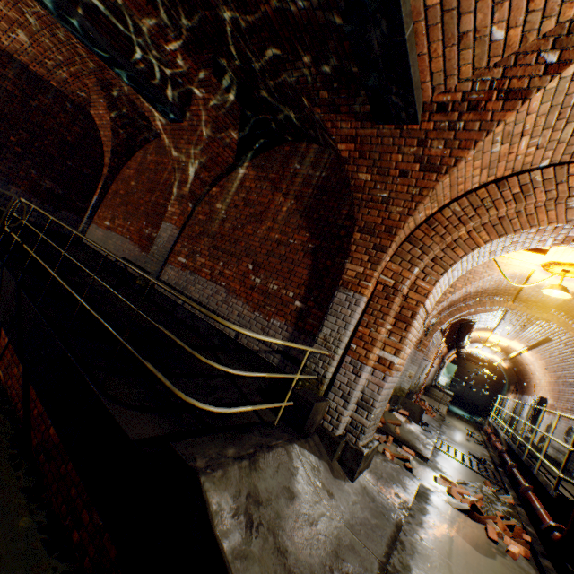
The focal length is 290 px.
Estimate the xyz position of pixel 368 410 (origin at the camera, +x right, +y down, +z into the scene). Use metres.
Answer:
(1.10, 1.67, 3.88)

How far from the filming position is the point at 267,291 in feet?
17.1

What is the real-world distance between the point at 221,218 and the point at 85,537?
5.39 metres

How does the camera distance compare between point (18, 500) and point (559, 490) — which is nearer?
point (18, 500)

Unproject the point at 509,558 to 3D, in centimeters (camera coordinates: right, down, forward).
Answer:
(310, 378, 400)

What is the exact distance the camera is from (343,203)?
493 centimetres

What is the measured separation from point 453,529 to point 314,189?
569 cm

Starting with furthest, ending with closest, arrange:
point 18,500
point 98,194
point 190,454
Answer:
point 98,194 → point 18,500 → point 190,454

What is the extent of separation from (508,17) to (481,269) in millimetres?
5797

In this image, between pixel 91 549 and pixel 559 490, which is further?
pixel 559 490

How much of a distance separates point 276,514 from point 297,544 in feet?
0.84

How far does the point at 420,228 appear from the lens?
4.02m

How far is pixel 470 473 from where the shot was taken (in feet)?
23.2

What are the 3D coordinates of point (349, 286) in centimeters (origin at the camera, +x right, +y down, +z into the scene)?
(92, -1, 422)

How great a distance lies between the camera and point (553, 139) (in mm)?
3176

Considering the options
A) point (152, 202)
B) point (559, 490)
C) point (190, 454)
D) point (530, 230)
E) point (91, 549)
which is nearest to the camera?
point (190, 454)

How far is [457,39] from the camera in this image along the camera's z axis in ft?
8.54

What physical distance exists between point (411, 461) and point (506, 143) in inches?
235

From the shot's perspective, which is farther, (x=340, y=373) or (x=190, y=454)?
(x=340, y=373)

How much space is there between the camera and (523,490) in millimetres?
5949

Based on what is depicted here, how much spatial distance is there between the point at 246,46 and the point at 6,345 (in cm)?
600

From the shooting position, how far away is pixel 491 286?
25.4ft

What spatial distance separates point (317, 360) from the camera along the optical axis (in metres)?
4.17
